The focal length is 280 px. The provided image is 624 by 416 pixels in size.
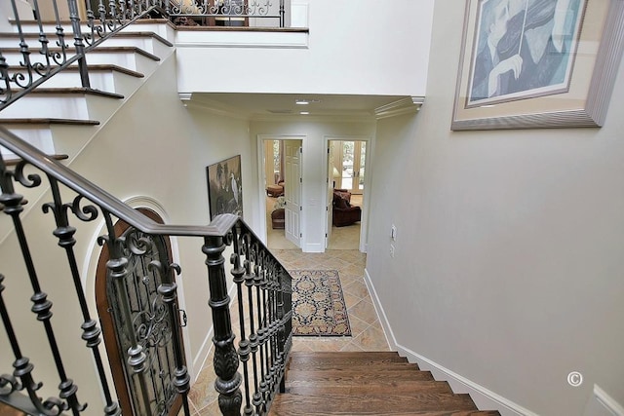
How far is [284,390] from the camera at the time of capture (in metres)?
1.99

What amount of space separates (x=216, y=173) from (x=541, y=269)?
3252mm

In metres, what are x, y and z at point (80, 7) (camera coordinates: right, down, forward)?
(-2.64, -2.29, 3.22)

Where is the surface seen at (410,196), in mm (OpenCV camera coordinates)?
(975, -115, 2785)

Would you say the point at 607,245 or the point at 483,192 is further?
the point at 483,192

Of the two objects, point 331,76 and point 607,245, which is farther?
point 331,76

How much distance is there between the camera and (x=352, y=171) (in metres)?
11.6

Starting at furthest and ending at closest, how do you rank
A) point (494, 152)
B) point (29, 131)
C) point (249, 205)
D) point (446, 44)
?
point (249, 205)
point (446, 44)
point (494, 152)
point (29, 131)

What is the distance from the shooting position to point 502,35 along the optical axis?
4.98 feet

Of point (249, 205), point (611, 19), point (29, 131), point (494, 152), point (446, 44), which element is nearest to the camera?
point (611, 19)

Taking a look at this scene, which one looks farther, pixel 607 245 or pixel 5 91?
pixel 5 91

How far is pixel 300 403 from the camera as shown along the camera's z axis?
68.9 inches

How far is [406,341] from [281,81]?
281cm

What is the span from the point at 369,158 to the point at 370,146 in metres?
0.24

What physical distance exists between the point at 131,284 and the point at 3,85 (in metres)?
1.46

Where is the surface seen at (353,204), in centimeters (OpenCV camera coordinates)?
(149, -14, 1019)

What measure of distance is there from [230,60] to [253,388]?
3.20 metres

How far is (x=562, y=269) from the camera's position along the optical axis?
120 centimetres

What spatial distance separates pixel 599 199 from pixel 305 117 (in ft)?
15.8

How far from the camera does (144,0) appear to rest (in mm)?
2463

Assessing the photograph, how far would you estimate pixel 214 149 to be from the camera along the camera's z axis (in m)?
3.54

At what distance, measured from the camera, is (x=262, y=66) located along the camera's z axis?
2.43 metres

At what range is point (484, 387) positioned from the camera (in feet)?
5.65
